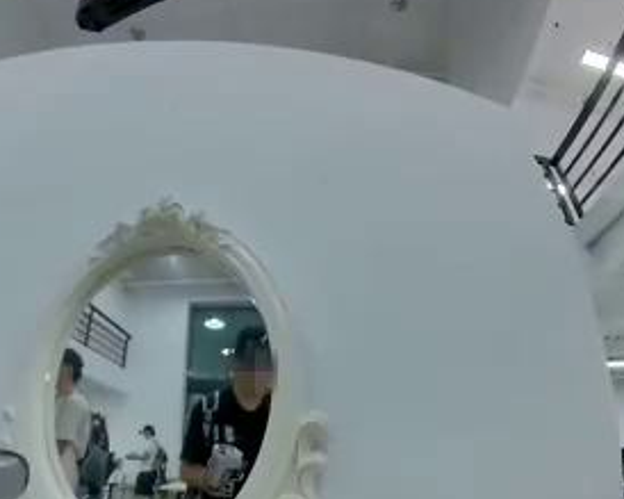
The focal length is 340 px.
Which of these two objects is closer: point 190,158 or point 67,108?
point 190,158

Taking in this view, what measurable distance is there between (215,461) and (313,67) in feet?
3.540

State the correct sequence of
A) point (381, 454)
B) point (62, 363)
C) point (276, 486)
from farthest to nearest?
1. point (62, 363)
2. point (381, 454)
3. point (276, 486)

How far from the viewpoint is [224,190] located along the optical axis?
73.2 cm

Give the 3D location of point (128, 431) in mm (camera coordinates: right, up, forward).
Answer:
(-304, -295, 463)

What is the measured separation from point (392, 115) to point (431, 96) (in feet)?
0.564

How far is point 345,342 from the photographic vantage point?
0.550m

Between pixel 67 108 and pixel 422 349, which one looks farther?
pixel 67 108

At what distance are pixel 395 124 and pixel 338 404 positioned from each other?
0.693 meters

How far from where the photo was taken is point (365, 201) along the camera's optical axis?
0.729 meters

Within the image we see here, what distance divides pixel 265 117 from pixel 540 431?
0.882 meters

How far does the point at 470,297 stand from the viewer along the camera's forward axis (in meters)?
0.623

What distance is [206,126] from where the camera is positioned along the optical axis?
2.848ft

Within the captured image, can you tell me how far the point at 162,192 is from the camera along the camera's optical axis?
28.79 inches

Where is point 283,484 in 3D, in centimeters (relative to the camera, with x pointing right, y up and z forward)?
(-2.7, -32.3, 40.7)

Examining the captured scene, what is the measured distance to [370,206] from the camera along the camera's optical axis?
72.2 cm

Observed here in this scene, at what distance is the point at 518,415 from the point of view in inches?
19.97

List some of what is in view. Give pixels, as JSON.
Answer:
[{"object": "mirror", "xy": [187, 397]}]
